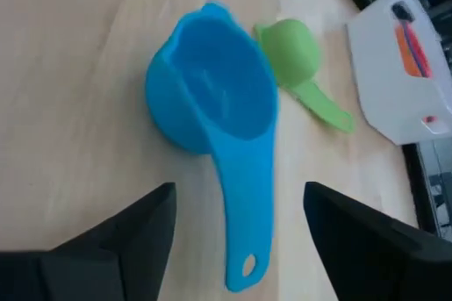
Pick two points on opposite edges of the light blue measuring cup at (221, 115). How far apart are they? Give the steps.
Physical span ≈ 10.7 cm
Edges: (179, 19), (272, 231)
Apparent span = √((272 − 179)² + (231 − 19)²) = 232 px
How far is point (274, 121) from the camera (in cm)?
15.1
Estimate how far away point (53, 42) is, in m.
0.125
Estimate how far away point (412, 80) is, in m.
0.308
